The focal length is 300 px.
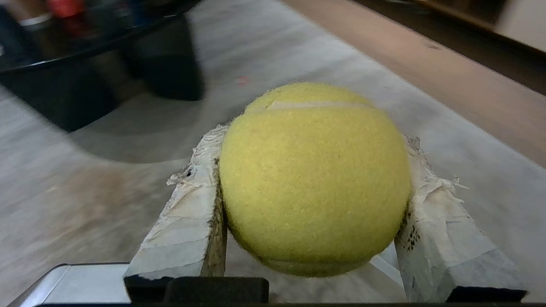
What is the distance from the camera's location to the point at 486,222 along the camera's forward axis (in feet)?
2.430

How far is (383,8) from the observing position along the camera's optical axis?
1545 mm

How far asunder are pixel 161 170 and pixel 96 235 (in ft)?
0.852

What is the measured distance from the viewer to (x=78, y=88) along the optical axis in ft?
3.508

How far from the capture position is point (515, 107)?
99.1cm

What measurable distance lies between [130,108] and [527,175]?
1391 mm

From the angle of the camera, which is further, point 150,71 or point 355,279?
point 150,71

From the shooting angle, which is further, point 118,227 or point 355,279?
point 118,227

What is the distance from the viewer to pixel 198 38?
5.020 ft

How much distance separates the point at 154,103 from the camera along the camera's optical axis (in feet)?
3.984

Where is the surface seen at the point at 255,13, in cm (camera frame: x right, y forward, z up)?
(-10.1, 164.9, 78.3)

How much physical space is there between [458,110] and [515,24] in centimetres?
38.2

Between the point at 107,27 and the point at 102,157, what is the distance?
0.501 metres

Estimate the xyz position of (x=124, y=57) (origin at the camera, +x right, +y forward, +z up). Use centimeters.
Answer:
(-66.4, 132.6, 42.7)

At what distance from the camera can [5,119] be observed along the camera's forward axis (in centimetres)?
125.6

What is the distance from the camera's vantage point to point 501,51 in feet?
3.939

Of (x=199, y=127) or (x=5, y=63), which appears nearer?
(x=5, y=63)

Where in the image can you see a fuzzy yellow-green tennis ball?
(314,180)
